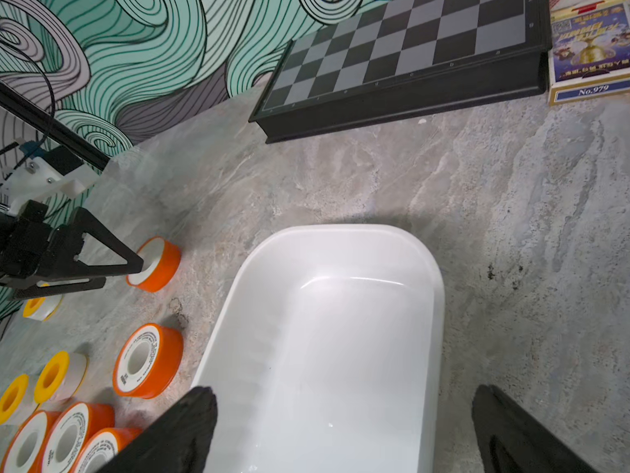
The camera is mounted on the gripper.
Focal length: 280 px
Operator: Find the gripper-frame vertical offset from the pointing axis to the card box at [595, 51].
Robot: Go 119 millimeters up.
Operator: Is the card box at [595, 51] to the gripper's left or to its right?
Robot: Right.
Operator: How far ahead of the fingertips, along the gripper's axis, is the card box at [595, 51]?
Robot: Still 219 millimeters.
